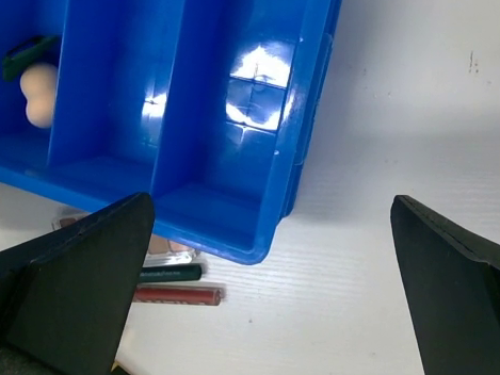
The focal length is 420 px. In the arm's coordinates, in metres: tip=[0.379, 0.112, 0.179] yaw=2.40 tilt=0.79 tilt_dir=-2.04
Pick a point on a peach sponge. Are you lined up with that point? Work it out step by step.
Peach sponge: pixel (39, 95)
Spot straight below the gripper: (337, 151)
Error right in the picture ≈ -0.218 m
Error up in the picture ≈ 0.040 m
Picture right, in the arm's axes = (cos(yaw), sin(yaw)) = (cos(2.40), sin(2.40)) = (-0.737, 0.675)
Picture up, in the arm's axes = (-sin(yaw), cos(yaw)) = (-0.675, -0.737)
Move = error right × picture right + error up × picture up = -0.218 × (-0.737, 0.675) + 0.040 × (-0.675, -0.737) = (0.134, -0.177) m
New position = tip + move = (0.379, 0.112) + (0.134, -0.177) = (0.513, -0.065) m
Length of the move = √(0.134² + (-0.177)²) = 0.222 m
Lined up (within 0.02 m)? 0.222 ≥ 0.02, so no
